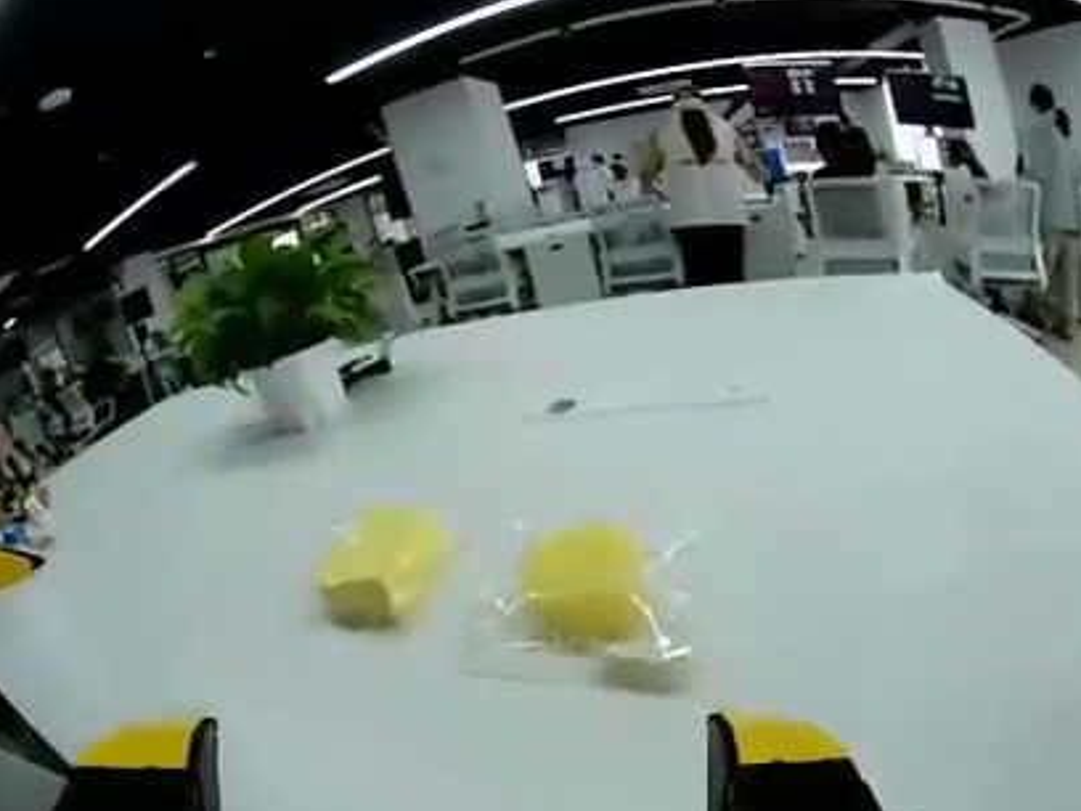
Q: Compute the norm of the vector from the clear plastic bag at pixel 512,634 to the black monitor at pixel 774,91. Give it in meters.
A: 3.506
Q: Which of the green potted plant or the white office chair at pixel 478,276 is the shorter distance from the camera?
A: green potted plant
